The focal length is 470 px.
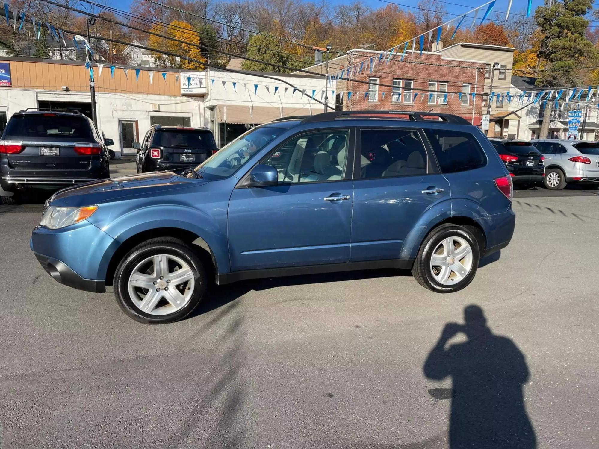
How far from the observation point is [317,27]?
38.9 metres

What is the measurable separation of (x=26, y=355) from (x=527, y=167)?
48.5ft

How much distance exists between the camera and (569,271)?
605 centimetres

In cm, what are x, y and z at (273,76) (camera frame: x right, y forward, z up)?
(-138, 2444, 776)

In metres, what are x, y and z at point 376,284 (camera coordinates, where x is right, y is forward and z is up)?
(0.88, 5.31, -0.69)

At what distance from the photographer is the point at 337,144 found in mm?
4648

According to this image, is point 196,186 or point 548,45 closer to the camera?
point 196,186

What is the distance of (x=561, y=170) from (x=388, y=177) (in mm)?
13226

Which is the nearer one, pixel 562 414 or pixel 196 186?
pixel 562 414

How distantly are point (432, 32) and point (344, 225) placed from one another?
10.2 meters

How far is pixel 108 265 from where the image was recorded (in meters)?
3.97

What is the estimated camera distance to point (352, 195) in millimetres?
4480

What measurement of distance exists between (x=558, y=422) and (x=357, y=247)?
88.2 inches

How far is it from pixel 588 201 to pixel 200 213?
40.5ft

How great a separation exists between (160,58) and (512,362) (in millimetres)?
44623

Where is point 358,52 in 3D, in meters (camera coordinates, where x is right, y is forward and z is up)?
(3.40, 26.89, 9.95)

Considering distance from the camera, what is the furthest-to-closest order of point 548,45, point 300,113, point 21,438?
point 548,45 > point 300,113 > point 21,438

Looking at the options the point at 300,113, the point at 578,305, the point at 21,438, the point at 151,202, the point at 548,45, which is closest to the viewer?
the point at 21,438

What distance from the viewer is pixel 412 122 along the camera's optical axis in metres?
5.01

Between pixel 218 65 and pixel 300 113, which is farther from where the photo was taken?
pixel 218 65

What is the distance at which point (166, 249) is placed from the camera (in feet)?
13.2

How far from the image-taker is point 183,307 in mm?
4121

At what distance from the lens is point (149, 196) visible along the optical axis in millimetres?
4023
